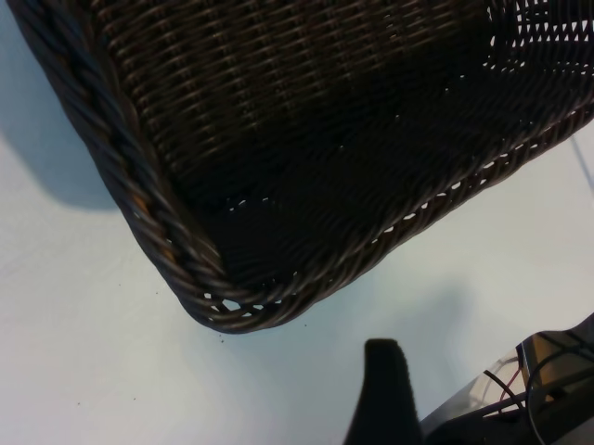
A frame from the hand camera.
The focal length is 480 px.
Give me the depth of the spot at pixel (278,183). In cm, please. 21.8 cm.
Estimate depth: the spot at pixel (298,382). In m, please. 0.263 m.
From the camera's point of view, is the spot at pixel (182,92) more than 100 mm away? Yes.
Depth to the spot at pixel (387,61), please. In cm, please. 23.8 cm.
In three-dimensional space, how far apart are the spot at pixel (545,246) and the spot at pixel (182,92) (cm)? 29.0 cm.
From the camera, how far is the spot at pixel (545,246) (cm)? 35.7 cm.
